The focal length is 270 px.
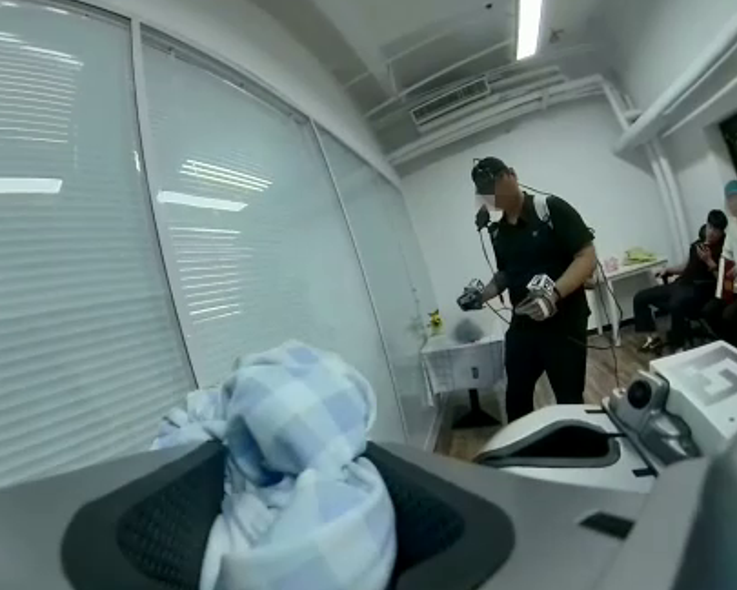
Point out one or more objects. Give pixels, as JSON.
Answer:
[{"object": "bunched cloth", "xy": [299, 527]}, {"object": "standing person", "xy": [535, 290]}]

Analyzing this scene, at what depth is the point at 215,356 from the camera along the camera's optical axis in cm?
50.0

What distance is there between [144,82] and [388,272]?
1528 millimetres

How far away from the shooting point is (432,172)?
312.9 centimetres

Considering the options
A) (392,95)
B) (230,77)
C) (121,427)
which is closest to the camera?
(121,427)

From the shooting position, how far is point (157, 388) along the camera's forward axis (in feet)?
1.198

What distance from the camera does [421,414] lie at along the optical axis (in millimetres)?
1699

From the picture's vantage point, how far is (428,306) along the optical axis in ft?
8.679

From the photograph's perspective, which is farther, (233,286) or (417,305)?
(417,305)

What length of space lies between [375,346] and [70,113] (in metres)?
1.324

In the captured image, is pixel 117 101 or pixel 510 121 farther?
pixel 510 121

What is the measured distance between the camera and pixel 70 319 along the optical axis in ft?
0.826

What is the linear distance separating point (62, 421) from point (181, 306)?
0.297 m

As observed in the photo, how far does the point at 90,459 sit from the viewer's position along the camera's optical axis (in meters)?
0.224

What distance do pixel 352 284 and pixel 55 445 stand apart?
1123 mm

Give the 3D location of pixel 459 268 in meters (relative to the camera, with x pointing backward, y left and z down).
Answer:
(-3.033, -0.979, -0.284)

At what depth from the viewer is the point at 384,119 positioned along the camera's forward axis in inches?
111.09

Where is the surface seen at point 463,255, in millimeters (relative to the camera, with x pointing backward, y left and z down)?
(-3023, -1019, -418)
